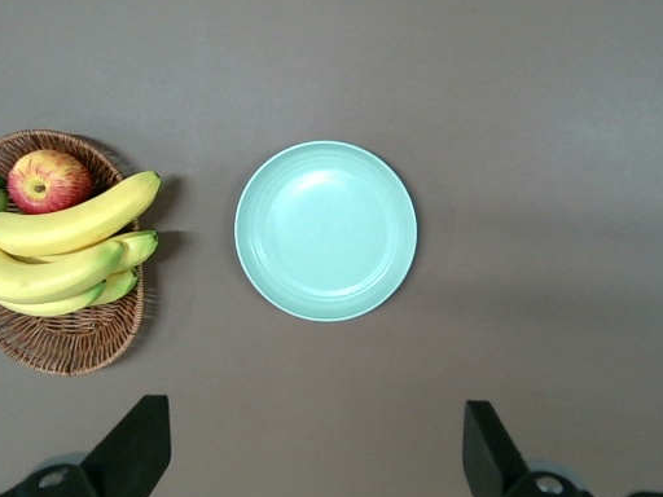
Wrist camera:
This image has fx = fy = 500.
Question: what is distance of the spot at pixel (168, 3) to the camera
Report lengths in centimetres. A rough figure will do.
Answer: 54 centimetres

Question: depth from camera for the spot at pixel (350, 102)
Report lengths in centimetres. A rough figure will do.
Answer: 54 centimetres

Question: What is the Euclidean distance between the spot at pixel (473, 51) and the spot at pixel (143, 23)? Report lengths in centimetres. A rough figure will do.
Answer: 36 centimetres

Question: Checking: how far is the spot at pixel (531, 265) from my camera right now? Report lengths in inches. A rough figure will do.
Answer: 22 inches

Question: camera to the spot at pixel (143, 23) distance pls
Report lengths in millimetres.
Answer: 546 millimetres

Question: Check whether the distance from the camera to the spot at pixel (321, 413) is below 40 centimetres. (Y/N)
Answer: N

